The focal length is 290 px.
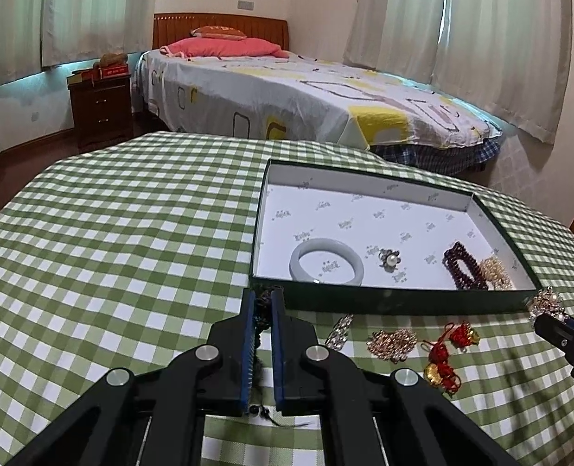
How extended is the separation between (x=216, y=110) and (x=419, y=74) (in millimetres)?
1405

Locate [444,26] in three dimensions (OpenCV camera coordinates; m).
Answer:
(1.046, -1.300, 1.255)

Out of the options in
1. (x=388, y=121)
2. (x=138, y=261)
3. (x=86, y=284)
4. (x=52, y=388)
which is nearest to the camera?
(x=52, y=388)

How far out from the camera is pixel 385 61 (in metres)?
1.663

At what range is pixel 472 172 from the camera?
153.3 cm

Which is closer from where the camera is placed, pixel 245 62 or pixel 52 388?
pixel 52 388

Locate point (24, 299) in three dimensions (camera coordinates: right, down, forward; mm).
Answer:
(-232, 62, 169)

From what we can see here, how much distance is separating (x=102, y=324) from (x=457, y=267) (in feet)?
1.118

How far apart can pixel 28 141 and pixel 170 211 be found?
2.336 m

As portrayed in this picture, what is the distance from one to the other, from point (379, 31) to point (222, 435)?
224.1 centimetres

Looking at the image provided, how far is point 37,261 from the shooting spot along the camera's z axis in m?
0.205

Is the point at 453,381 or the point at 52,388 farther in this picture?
the point at 453,381

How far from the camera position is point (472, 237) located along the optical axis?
33.9cm

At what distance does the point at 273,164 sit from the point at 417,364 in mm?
282

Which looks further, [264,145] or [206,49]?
[206,49]

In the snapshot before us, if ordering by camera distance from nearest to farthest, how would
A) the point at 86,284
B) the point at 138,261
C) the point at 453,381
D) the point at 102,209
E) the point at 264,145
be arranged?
the point at 453,381
the point at 86,284
the point at 138,261
the point at 102,209
the point at 264,145

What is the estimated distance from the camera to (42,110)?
56.26 inches

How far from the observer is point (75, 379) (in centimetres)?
13.5

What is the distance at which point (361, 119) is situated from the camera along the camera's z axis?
0.552 m

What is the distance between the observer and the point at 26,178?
1191 mm

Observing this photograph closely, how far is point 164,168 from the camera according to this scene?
0.382 m

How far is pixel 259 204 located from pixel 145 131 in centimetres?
195.6

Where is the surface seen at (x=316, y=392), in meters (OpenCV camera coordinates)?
(0.008, 0.040, 0.063)
